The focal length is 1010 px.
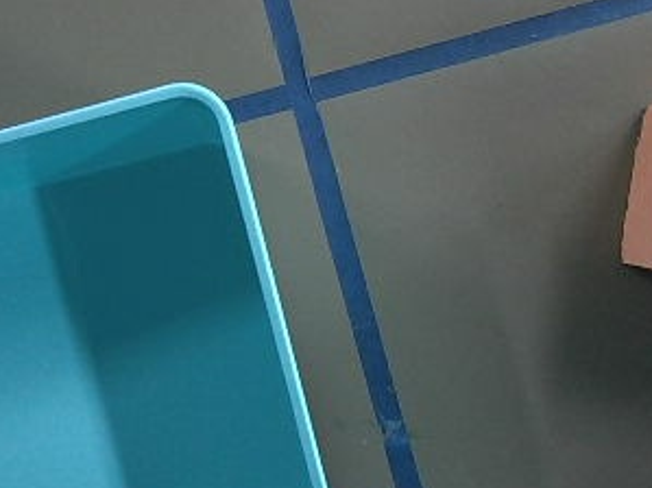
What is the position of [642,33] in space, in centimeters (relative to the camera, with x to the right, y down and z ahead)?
(12.2, -8.1, 38.7)

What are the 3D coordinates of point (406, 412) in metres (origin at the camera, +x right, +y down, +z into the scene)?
(0.031, 0.065, 0.395)

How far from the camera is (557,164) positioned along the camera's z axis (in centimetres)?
39.0

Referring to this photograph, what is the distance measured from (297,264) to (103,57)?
0.360 feet

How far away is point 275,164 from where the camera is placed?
391 mm

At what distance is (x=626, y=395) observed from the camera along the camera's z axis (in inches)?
15.52

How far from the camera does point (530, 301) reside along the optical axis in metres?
0.393

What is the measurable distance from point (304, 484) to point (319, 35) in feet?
0.567

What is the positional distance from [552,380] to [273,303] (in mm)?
147

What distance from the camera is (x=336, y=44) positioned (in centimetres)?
38.8

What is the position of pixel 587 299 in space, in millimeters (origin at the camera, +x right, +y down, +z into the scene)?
(101, 21, 392)

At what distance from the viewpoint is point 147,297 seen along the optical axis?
1.290ft

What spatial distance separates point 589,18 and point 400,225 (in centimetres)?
10.9

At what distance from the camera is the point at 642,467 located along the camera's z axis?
396 millimetres

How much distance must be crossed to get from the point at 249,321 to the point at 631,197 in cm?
15.3

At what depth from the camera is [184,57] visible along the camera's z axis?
38.9 cm

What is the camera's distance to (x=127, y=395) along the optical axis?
1.296 ft

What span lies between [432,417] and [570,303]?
2.70 inches
